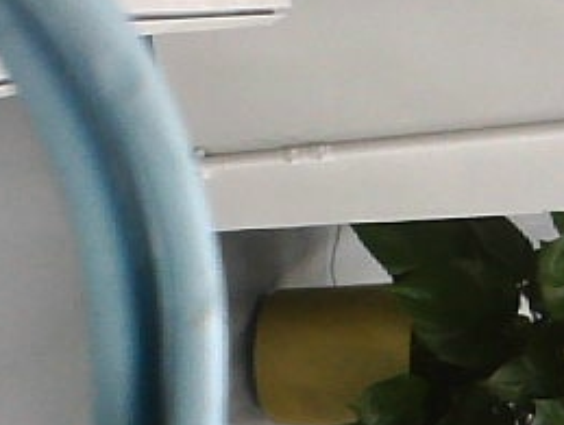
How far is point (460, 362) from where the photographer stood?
1.662 metres

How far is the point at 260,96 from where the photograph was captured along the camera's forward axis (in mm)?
1469

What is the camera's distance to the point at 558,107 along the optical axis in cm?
131.6

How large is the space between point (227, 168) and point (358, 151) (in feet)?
0.635

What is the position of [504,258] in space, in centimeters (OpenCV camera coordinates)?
(33.5, 7.2, 167.7)

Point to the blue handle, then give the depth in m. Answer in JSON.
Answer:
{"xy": [129, 306], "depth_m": 0.083}

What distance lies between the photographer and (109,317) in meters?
0.084

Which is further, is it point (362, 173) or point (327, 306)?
point (327, 306)

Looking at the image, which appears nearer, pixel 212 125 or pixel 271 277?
pixel 212 125

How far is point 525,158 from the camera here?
1.336 meters

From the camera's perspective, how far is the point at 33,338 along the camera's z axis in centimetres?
144.6

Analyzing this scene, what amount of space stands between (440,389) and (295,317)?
308 millimetres

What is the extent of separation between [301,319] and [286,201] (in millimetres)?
468

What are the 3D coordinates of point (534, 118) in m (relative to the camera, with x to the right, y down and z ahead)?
(0.297, -0.109, 1.330)

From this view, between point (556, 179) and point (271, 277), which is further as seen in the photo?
point (271, 277)

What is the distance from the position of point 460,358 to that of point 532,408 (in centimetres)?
14.8

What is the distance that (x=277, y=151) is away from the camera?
4.833ft

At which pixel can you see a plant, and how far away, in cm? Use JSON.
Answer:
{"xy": [562, 351], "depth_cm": 155.3}

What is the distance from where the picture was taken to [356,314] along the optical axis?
185.0cm
